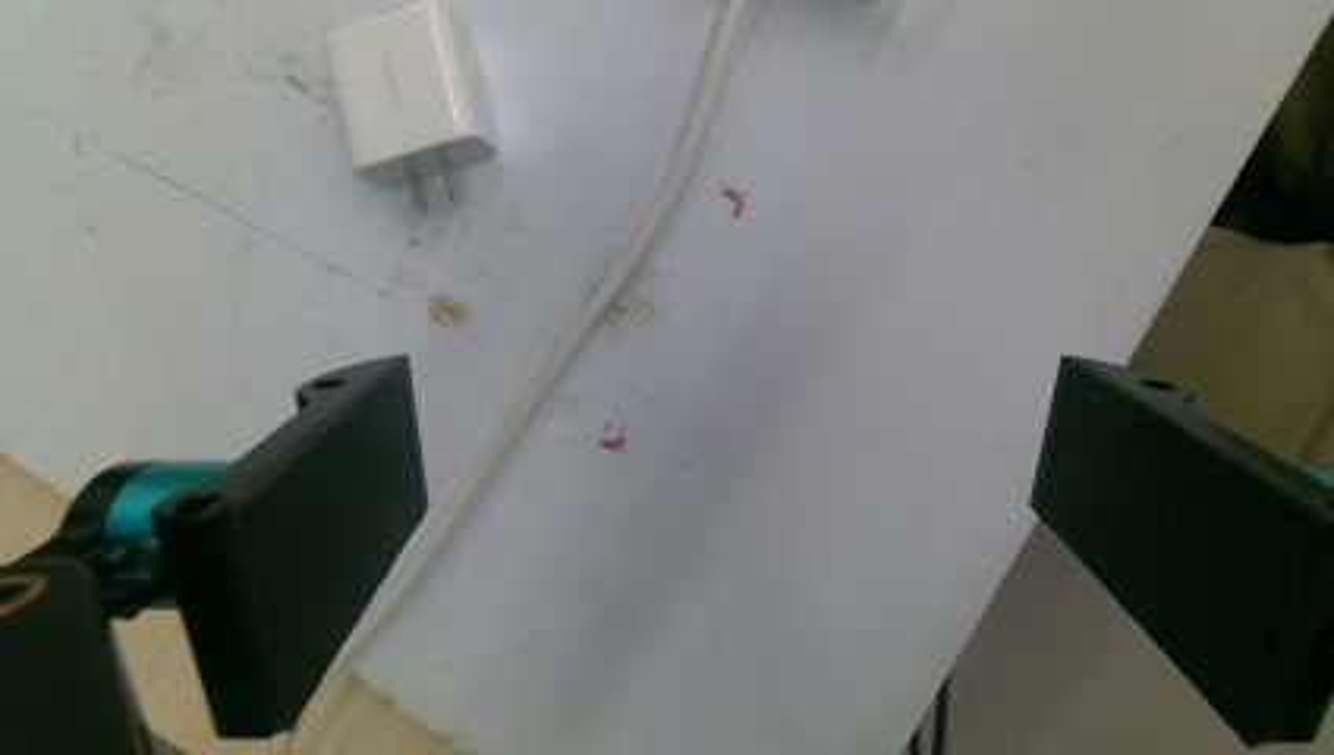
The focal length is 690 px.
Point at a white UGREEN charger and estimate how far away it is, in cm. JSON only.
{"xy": [420, 124], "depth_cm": 22.7}
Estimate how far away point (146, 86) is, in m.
0.266
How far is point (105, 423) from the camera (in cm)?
27.2
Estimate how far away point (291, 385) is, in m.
0.264
